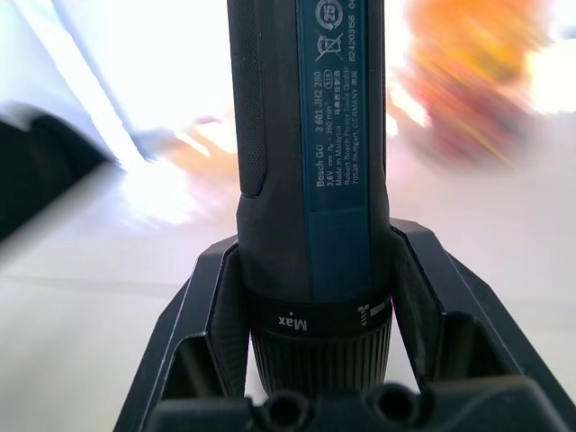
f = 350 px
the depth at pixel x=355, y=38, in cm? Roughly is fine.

Estimated at 6 centimeters.

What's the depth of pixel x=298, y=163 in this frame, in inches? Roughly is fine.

3 inches, roughly.

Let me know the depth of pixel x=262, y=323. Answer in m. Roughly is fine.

About 0.08 meters from the camera.

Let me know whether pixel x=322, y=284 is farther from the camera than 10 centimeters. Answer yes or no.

no

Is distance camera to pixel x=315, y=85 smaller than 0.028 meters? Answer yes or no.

no

